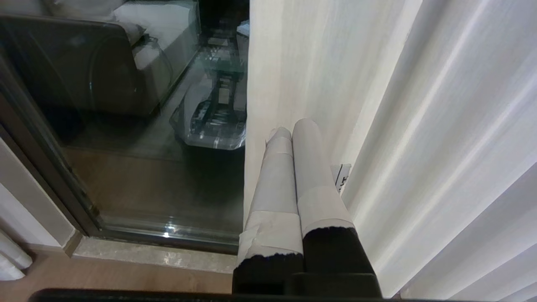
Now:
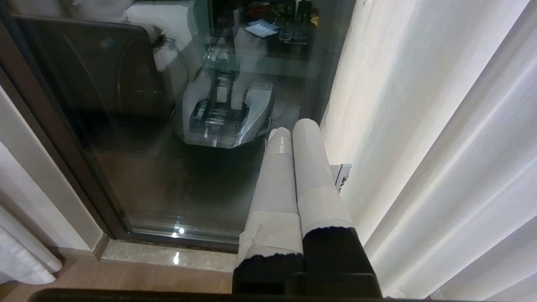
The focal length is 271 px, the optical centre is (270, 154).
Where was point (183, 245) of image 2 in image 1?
[156, 243]
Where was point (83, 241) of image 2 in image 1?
[53, 238]
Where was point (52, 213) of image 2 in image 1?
[18, 209]
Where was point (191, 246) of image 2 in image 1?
[165, 243]
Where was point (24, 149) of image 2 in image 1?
out of view
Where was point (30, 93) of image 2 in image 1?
out of view
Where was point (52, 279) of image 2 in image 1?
[20, 275]
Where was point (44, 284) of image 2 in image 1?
[13, 280]
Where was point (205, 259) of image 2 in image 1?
[176, 258]
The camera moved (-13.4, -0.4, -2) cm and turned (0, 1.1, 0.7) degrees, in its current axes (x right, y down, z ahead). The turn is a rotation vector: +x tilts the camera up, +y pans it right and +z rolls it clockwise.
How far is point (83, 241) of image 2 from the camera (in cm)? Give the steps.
Match in image 1: (53, 238)
Lens distortion: small
With the camera's turn undone = (53, 238) rotated by (0, -1.1, -0.7) degrees = (45, 242)
Shift in x = 45 − 83 = -38 px
Pixels from centre = 45 − 270 = -225 px
Depth = (focal length × move right − pixels from centre × move ahead) ÷ shift = (271 × (-13.4) − (-225) × (-2)) ÷ (-38) = (-3631.4 − 450) ÷ (-38) = -4081.4 ÷ (-38) = 107.4 cm
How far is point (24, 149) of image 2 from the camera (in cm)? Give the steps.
Match in image 1: out of view, so can't triangulate
Estimated depth ≈ 75.2 cm
